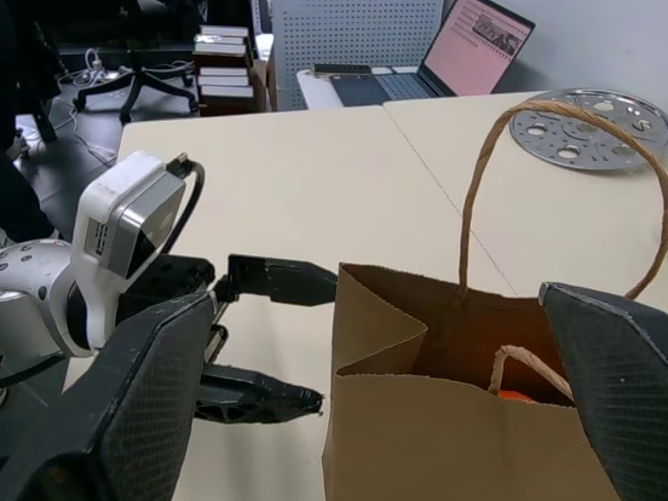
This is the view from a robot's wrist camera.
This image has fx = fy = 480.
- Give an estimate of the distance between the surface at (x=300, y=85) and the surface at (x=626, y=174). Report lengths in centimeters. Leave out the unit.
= 73.5
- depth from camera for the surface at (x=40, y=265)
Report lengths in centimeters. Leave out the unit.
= 25.2
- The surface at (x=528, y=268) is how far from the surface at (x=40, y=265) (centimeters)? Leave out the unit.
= 40.7
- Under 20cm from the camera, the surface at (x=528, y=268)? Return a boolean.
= False
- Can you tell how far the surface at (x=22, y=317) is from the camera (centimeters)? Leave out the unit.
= 24.7
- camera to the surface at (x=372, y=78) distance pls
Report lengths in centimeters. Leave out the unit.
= 114.4
